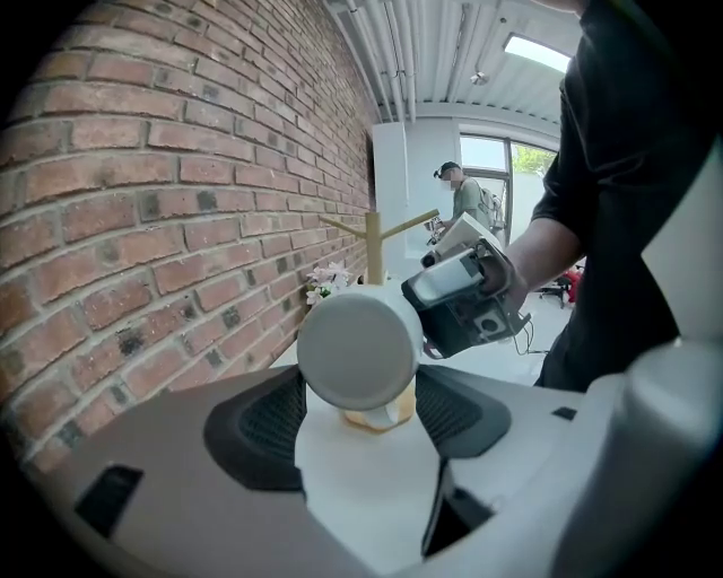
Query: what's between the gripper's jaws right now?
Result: a whitish cup
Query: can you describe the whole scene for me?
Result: a gripper is working over a white surface next to a brick wall, with a wooden stand with angled arms and some pale flowers nearby. someone in dark clothes is close by on the right holding a device, and another person in a cap stands further back near a glass door. the room is bright, with a white ceiling and exposed pipes.
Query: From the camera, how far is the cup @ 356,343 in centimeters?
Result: 7.4cm.
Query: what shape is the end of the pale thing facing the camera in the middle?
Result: it's round, like a flat disc.
